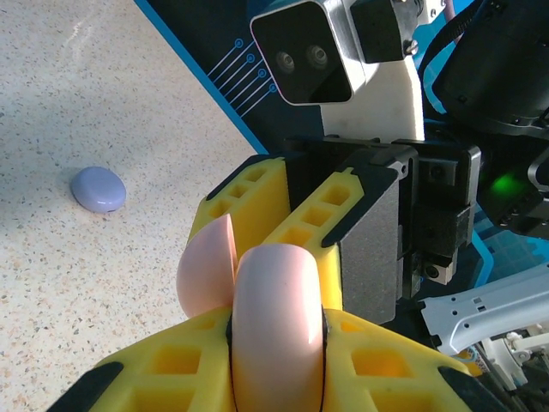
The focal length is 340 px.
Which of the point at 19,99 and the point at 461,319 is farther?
the point at 461,319

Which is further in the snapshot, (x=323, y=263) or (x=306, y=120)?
(x=306, y=120)

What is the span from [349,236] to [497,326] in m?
0.405

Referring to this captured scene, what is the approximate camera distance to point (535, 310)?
0.378 metres

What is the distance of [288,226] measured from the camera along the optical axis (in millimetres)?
112

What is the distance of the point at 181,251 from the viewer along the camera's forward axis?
381 millimetres

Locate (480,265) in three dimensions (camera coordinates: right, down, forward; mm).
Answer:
(442, 129, 709)

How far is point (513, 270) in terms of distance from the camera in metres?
0.696

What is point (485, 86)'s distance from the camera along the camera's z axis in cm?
16.3

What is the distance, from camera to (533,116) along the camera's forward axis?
16.7 cm

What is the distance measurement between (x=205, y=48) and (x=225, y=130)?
0.673ft

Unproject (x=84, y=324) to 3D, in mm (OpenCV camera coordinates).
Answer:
(-150, 94, 261)

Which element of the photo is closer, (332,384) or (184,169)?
(332,384)

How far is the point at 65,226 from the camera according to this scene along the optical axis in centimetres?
29.1

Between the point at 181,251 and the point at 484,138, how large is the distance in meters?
0.309

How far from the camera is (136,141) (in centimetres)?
42.1

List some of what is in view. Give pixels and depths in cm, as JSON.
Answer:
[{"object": "pink charging case", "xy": [276, 292], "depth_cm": 6.9}]

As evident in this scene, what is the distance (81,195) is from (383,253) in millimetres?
290
